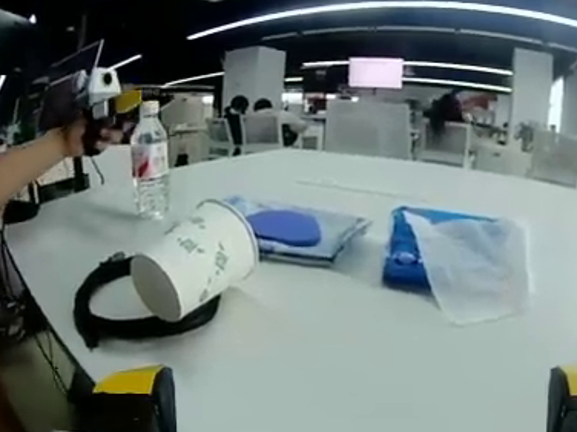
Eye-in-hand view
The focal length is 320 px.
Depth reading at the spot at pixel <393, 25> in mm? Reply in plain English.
It's roughly 4482 millimeters from the lens.
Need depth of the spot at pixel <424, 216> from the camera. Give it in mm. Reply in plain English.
Maybe 305 millimeters.
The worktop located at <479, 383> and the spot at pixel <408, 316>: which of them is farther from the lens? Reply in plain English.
The farther one is the spot at pixel <408, 316>.
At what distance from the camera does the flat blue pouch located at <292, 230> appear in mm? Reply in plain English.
Its depth is about 377 millimeters.
